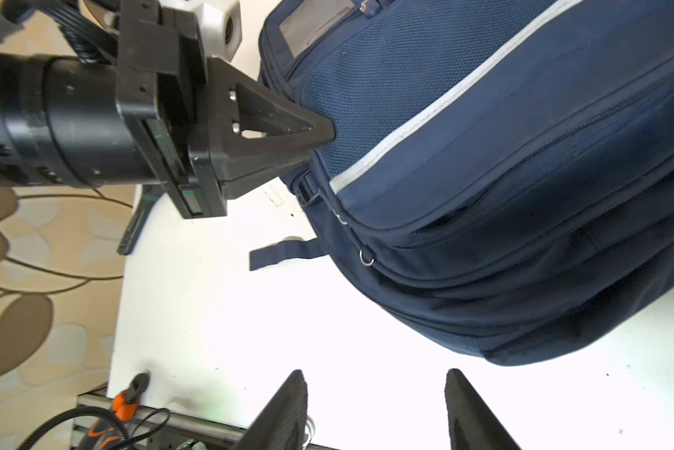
Input: Is the zip at (424, 232) rightward of where the gripper currently is?
[1] Yes [2] No
Output: [1] Yes
Input: Is the bag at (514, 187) rightward of where the gripper currently is?
[1] No [2] Yes
Output: [2] Yes
Input: Homework: in the wrist camera image, how far above or below the gripper axis is the bag?
[1] 4 cm up [2] 4 cm down
Output: [1] 4 cm up
Input: How far in front of the end effector tip, along its axis, is the zip at (424, 232)?
[1] 9 cm [2] 4 cm
Output: [1] 9 cm
